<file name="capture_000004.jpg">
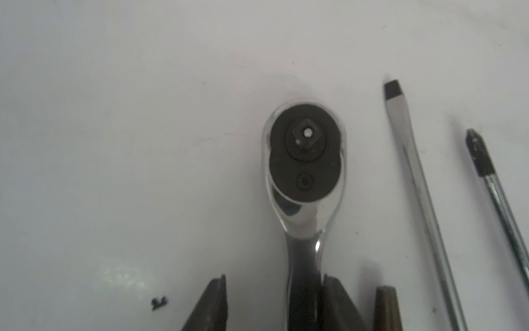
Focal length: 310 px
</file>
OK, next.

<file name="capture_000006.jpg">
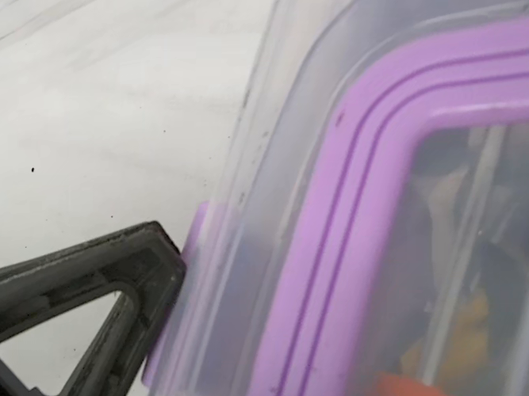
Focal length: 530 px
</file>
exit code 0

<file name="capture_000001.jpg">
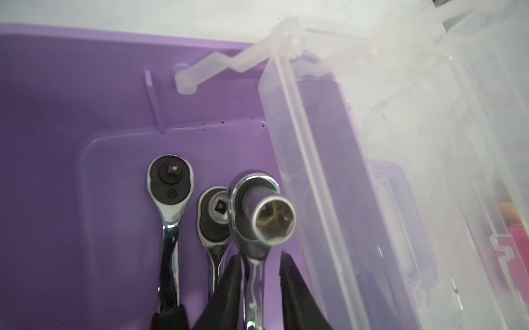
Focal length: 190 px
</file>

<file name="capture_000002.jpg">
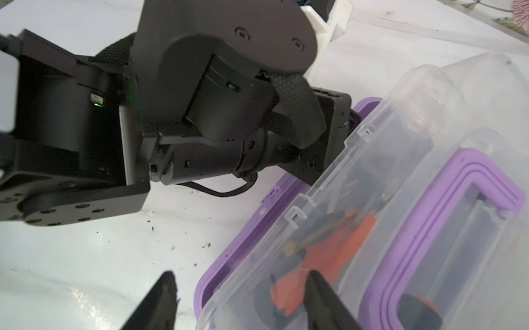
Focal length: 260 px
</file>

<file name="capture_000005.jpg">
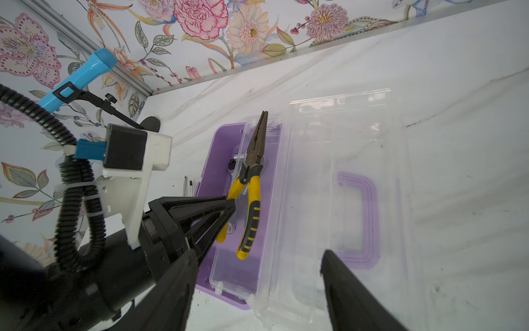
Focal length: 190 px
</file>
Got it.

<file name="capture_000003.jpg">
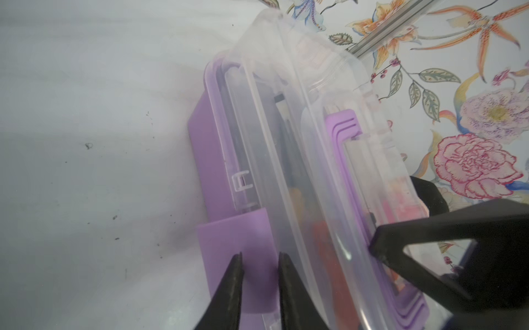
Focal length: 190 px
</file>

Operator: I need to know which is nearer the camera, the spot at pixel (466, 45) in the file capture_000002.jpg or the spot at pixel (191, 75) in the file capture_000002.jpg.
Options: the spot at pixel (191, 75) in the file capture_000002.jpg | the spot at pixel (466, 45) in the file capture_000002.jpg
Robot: the spot at pixel (191, 75) in the file capture_000002.jpg
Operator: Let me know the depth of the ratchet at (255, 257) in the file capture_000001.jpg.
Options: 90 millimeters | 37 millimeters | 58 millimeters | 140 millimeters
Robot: 90 millimeters
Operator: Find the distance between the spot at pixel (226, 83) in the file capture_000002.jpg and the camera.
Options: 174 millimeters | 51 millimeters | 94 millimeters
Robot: 94 millimeters
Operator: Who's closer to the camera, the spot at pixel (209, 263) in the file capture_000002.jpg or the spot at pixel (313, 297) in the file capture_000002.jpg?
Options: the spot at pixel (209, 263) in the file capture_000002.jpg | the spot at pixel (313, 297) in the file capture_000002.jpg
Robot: the spot at pixel (313, 297) in the file capture_000002.jpg
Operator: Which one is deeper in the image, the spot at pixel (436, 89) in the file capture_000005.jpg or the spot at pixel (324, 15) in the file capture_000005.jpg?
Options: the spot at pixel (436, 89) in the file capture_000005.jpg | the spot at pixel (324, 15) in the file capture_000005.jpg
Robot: the spot at pixel (324, 15) in the file capture_000005.jpg
